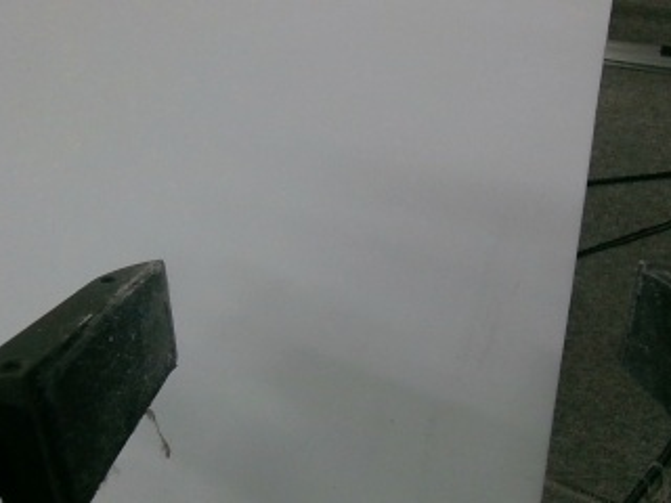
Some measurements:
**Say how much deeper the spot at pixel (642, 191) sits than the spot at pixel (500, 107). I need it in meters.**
About 0.715 meters further away.

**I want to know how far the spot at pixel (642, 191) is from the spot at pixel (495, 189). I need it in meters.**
Looks like 0.928 meters.

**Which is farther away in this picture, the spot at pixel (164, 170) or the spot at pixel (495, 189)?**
That's the spot at pixel (164, 170).

